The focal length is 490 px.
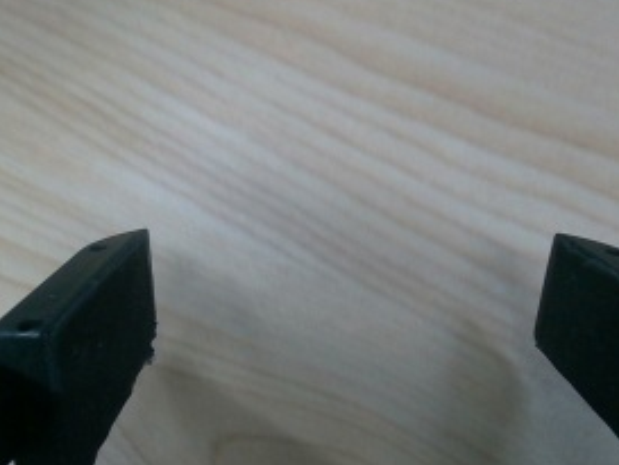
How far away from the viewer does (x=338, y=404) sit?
106mm

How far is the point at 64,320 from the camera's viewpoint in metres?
0.063

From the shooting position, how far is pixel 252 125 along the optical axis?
0.141 metres

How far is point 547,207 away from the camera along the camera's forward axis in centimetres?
13.2

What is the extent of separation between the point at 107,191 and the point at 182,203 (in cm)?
2.1

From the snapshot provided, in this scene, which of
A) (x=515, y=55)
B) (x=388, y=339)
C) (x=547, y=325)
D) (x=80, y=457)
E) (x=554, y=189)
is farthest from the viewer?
(x=515, y=55)

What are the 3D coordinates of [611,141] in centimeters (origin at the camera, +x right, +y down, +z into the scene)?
(8.6, -2.6, 14.3)

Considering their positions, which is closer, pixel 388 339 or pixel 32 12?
pixel 388 339

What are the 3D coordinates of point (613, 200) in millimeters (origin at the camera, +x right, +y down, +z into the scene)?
(81, -9, 134)

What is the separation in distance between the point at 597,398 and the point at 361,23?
130 mm

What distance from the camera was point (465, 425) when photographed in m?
0.105

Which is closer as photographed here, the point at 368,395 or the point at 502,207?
the point at 368,395

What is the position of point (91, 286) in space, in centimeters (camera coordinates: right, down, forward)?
(-3.2, 0.8, 7.1)

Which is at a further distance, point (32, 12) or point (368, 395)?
point (32, 12)

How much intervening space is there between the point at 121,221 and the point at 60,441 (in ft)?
0.235

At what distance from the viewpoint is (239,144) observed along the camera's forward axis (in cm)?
13.8

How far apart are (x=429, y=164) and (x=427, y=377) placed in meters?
0.058

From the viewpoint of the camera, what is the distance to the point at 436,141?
14.1 cm

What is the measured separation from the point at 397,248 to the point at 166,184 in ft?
0.207

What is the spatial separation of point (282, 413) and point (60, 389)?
54 mm

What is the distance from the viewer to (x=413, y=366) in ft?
0.363

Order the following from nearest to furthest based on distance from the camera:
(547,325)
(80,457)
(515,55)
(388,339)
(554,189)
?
1. (80,457)
2. (547,325)
3. (388,339)
4. (554,189)
5. (515,55)

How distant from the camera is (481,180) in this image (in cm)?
13.5
